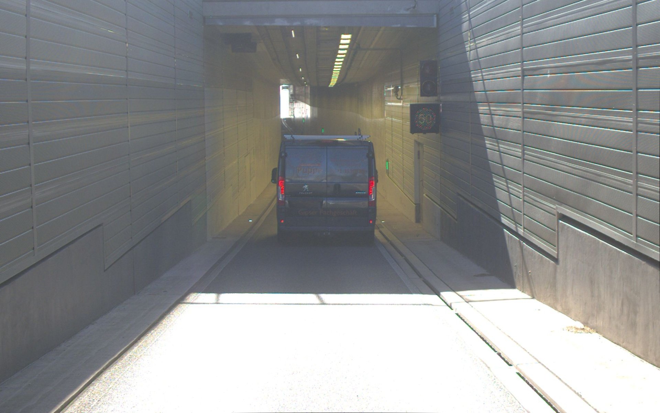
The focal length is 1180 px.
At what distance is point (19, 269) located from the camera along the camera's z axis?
344 inches

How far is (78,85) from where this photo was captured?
11.1 meters

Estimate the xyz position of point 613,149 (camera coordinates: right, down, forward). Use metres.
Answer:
(2.56, -0.47, 10.55)

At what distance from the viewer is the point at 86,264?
441 inches

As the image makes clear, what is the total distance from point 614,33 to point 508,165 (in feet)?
20.1

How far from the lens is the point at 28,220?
904 cm

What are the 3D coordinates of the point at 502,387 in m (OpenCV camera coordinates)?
(1.28, 1.34, 8.60)

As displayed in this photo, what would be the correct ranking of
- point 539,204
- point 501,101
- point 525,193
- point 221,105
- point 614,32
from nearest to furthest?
1. point 614,32
2. point 539,204
3. point 525,193
4. point 501,101
5. point 221,105

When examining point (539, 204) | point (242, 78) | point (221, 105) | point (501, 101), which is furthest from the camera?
point (242, 78)

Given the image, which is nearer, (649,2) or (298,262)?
(649,2)

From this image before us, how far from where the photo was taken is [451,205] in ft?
81.1

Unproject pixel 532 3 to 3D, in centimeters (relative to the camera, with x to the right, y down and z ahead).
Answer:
(249, -240, 1429)

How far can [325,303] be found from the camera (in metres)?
13.8

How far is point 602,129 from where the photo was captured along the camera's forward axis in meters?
11.0

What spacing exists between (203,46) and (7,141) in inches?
538

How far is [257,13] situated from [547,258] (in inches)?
474

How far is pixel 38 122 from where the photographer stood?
30.9ft

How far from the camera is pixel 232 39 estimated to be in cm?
2887

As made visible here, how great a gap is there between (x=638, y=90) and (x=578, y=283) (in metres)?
3.02

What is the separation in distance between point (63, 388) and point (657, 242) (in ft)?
15.2

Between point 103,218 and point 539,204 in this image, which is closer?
point 103,218

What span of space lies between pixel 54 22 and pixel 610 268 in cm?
542
